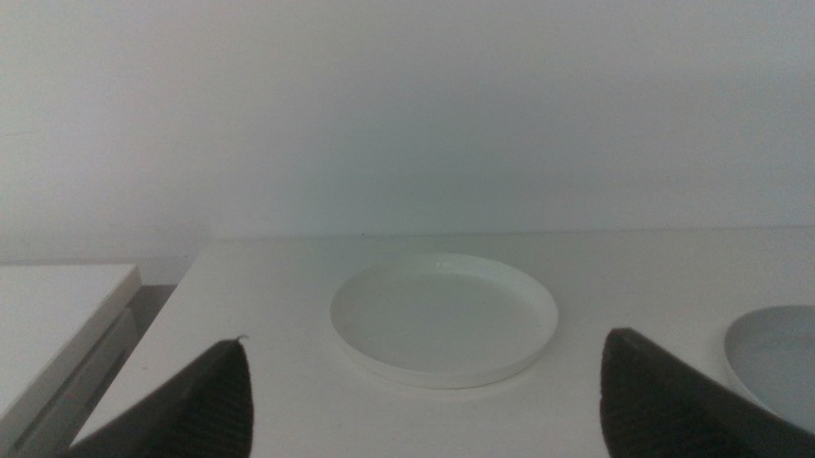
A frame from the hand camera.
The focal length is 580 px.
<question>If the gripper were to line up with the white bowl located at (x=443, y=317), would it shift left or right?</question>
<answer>right</answer>
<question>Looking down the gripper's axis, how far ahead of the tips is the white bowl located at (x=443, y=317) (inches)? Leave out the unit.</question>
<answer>12.6</answer>
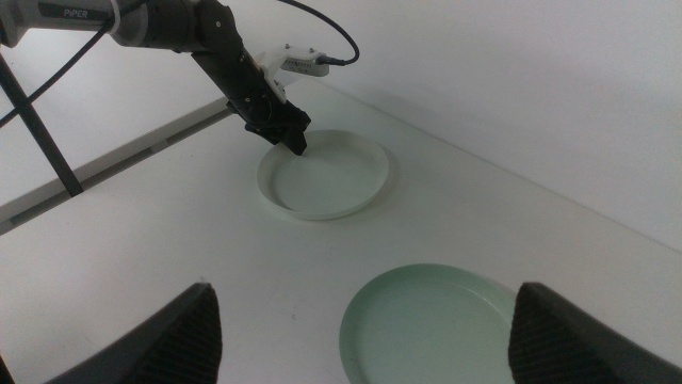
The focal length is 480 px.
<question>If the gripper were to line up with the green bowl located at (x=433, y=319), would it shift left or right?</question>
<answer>right</answer>
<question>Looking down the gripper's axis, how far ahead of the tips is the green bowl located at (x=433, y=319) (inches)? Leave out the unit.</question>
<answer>12.9</answer>
